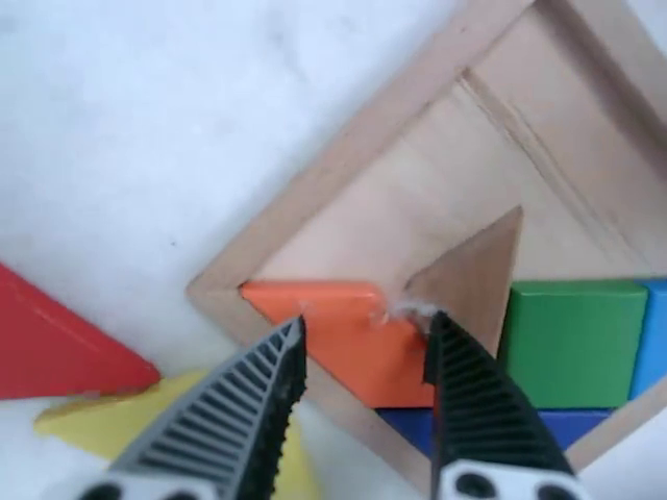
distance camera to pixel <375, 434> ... 14cm
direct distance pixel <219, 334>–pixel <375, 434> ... 6cm
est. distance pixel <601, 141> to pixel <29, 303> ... 15cm
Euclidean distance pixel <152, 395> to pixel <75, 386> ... 2cm
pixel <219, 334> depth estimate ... 13cm
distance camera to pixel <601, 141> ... 12cm
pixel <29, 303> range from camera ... 12cm
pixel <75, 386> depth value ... 13cm
